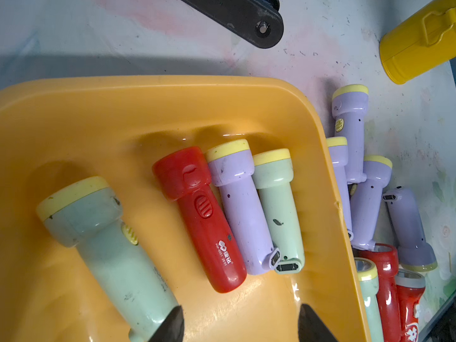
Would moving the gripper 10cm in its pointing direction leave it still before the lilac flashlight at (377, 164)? yes
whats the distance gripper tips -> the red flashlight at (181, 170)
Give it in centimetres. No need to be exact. 11cm
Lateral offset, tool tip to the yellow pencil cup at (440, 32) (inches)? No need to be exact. right by 11in
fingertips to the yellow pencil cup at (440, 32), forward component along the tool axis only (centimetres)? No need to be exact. 31cm
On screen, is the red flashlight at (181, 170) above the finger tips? yes
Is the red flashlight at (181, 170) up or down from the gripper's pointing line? up
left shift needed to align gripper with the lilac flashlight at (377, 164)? no
